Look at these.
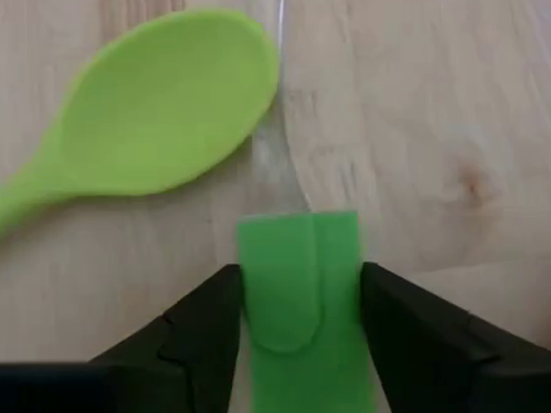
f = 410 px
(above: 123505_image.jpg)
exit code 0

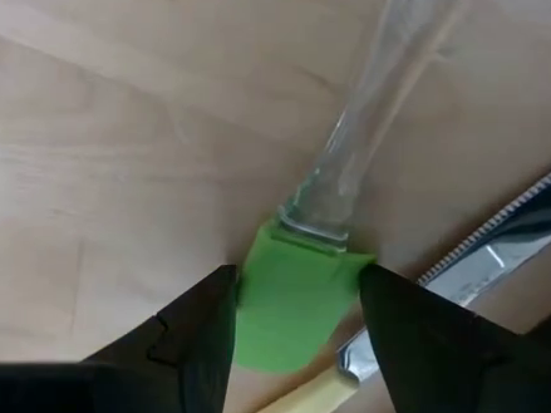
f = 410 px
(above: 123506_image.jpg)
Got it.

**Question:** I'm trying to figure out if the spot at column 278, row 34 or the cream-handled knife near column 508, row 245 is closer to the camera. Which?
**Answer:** the spot at column 278, row 34

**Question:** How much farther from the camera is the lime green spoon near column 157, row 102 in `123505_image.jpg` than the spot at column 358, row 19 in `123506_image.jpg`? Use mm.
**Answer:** 43 mm

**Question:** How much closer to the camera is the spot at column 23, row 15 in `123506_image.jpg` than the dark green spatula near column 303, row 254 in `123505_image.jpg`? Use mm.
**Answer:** 33 mm

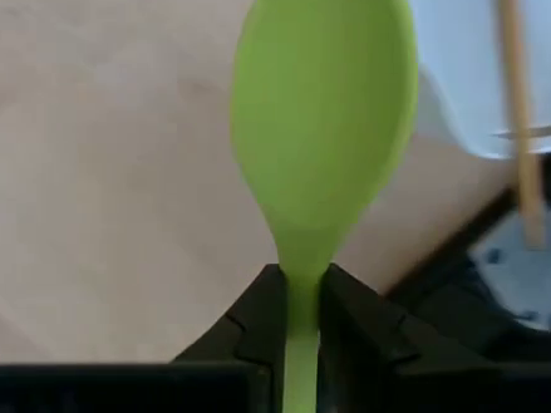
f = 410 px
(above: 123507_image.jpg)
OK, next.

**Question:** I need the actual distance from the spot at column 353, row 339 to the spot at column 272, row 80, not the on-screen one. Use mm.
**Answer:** about 59 mm

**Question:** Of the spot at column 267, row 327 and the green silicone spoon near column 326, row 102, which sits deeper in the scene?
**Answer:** the green silicone spoon near column 326, row 102

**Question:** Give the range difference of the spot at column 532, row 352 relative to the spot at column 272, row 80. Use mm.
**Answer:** about 97 mm

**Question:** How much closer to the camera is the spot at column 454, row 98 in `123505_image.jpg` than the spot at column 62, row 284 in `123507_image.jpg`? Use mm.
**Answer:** 76 mm

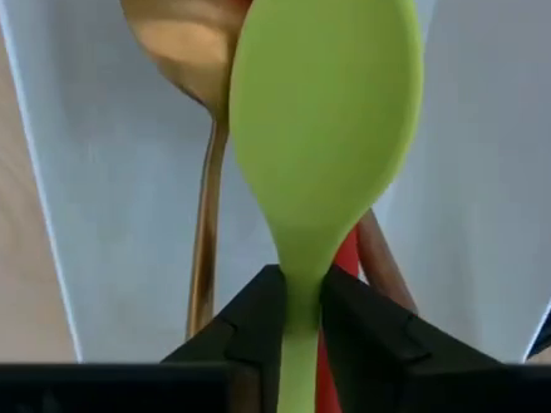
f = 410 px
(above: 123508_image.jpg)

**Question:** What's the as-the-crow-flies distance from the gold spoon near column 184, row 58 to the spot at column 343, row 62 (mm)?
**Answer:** about 36 mm

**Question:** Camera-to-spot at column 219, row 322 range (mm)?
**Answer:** about 70 mm

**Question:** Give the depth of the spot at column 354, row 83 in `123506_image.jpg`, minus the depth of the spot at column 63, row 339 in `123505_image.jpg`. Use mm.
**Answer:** -35 mm

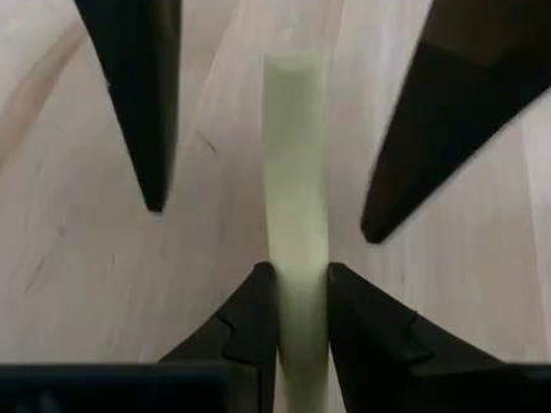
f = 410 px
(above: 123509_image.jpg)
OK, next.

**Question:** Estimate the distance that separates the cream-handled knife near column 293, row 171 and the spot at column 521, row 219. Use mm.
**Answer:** about 108 mm

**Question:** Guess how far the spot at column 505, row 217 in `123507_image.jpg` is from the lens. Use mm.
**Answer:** about 234 mm

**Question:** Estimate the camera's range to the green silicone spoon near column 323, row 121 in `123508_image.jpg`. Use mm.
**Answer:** about 93 mm

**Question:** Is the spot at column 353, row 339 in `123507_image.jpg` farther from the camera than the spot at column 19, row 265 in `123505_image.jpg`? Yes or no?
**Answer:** no

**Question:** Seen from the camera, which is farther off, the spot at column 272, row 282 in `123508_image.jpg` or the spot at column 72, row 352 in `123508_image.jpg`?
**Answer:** the spot at column 72, row 352 in `123508_image.jpg`

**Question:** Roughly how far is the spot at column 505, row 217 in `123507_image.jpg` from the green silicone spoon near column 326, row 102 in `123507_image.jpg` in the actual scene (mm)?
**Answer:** about 187 mm

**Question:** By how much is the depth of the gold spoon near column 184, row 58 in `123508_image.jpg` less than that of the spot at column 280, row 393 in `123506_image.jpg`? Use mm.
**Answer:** 28 mm

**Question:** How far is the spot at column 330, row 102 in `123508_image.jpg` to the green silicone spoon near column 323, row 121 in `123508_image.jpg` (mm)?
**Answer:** about 4 mm

